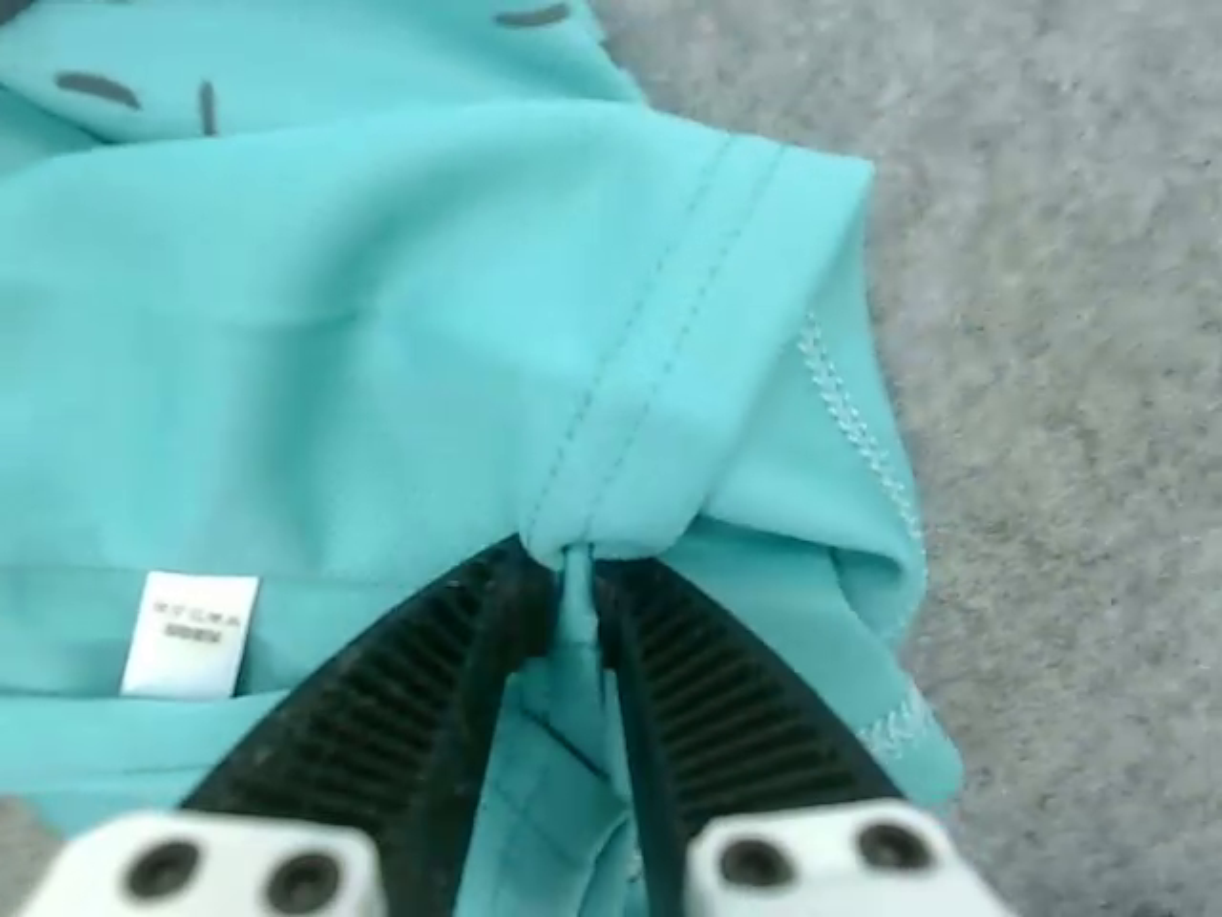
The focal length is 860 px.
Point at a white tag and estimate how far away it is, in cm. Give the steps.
Location: (193, 621)
Edge pixels: (135, 623), (243, 648)
Size in pixels = √((243 - 135)² + (648 - 623)²) = 111 px
Real size ≈ 1.7 cm
Depth = focal length · real size / size in pixels = 860 · 1.7 / 111 = 13.2 cm
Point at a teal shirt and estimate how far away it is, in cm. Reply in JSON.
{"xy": [375, 291], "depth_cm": 12.9}
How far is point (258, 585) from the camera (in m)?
0.140
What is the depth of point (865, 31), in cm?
13.0
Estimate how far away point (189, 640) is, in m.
0.141
